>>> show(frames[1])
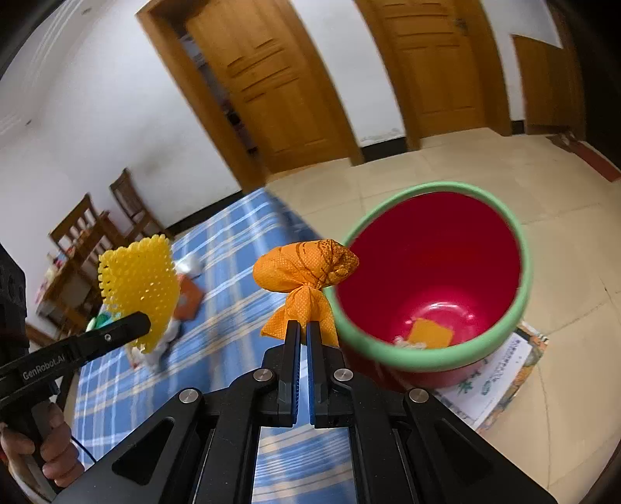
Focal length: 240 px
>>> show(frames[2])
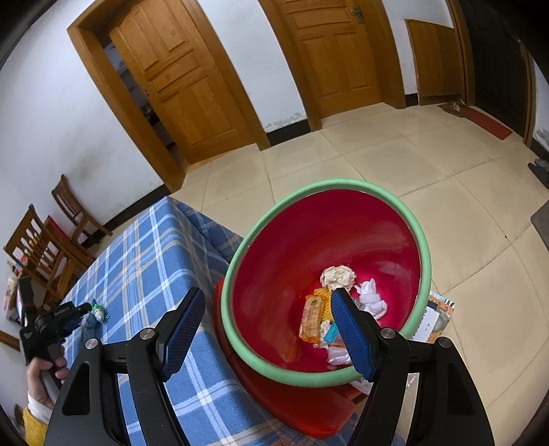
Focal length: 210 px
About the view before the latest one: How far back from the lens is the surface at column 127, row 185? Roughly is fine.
Around 6 feet.

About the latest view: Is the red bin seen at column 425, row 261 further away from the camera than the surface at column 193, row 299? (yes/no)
Yes.

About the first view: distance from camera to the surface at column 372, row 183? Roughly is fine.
Roughly 5 feet from the viewpoint.

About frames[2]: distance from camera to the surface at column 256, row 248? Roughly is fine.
Its depth is about 1 foot.

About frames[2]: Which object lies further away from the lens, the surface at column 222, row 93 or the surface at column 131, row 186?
The farther one is the surface at column 131, row 186.

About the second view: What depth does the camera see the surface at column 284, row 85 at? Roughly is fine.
Estimated at 4 feet.

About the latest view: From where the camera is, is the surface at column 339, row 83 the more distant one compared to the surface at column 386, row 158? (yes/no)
Yes.

